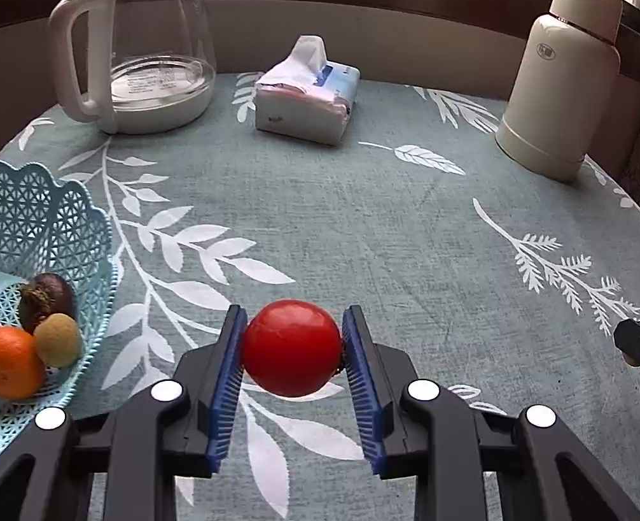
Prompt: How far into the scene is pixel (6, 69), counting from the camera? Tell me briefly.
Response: Pixel (6, 69) is at a depth of 18.0 inches.

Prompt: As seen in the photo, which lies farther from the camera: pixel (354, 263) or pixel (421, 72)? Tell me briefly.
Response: Of the two, pixel (354, 263) and pixel (421, 72), the farther is pixel (421, 72).

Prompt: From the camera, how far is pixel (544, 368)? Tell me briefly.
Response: The camera sees pixel (544, 368) at a depth of 8.9 inches.

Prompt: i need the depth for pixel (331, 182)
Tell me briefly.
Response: The estimated depth of pixel (331, 182) from the camera is 12.9 inches.

